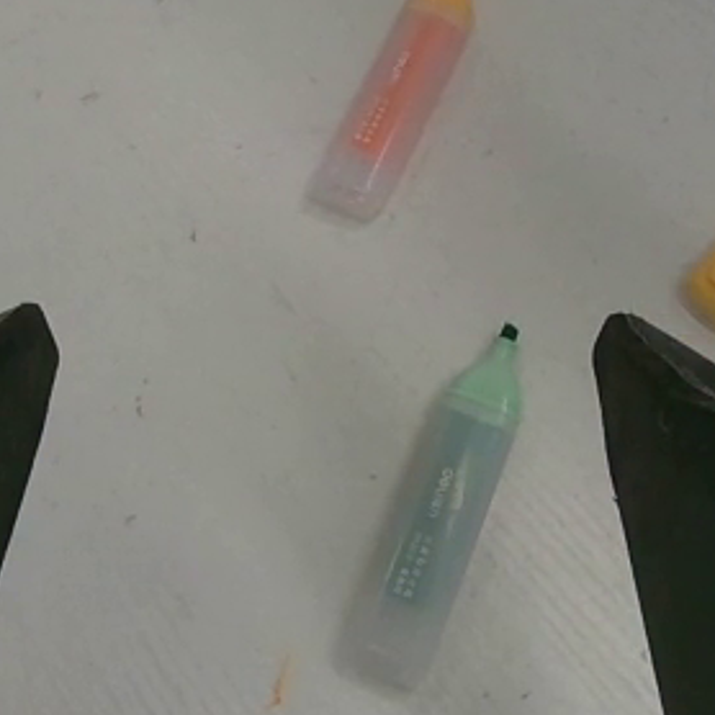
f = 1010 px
Width across the mint-green marker, please. Measure in inches. Answer in JSON. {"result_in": 0.8}
How long do you think the mint-green marker is in inches? Answer in JSON. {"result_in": 4.1}
